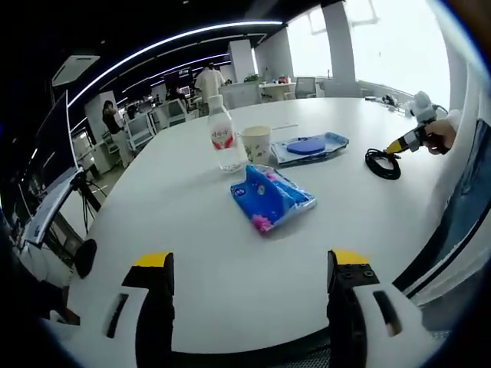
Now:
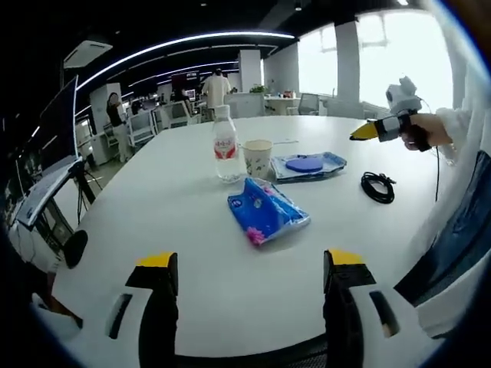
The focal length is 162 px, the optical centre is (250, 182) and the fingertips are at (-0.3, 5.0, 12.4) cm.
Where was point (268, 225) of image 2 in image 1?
[273, 211]
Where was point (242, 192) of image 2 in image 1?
[245, 180]
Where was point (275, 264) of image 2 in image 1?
[282, 252]
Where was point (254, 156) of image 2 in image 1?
[253, 142]
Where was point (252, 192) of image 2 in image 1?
[255, 179]
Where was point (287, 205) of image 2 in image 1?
[291, 189]
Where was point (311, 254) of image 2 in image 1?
[318, 237]
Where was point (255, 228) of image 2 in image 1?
[260, 215]
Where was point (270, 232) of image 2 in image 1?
[276, 218]
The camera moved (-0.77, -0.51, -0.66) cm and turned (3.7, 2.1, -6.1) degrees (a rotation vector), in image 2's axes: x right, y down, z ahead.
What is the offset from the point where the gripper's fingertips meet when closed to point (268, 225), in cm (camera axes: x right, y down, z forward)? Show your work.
In image 1: (273, 211)
Lens distortion: small
Corrected for the turn = (273, 211) rotated by (-3.7, -2.1, 6.1) degrees = (263, 224)
Shift in x = 263 - 268 = -5 px, too small to triangulate
Depth ~ 24.7 cm
Right of the camera ~ 2.7 cm
Down from the camera ~ 6.7 cm
Offset = (right, down, depth) - fingertips = (2.7, 6.7, 24.7) - (-0.3, 5.0, 12.4) = (3.0, 1.7, 12.3) cm
Between the fingers? no
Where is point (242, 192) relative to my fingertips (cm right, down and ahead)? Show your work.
In image 1: (245, 180)
Lens distortion: small
Corrected for the turn = (245, 180) rotated by (-3.7, -2.1, 6.1) degrees = (239, 190)
Shift in x = 239 - 242 = -3 px, too small to triangulate
Depth ~ 35.1 cm
Right of the camera = (x - centre x) * depth / focal length = (242 - 250) * 35.1 / 162 = -1.7 cm
Down from the camera = (y - centre y) * depth / focal length = (192 - 182) * 35.1 / 162 = 2.2 cm
Offset = (right, down, depth) - fingertips = (-1.7, 2.2, 35.1) - (-0.3, 5.0, 12.4) = (-1.4, -2.8, 22.7) cm
Between the fingers? no
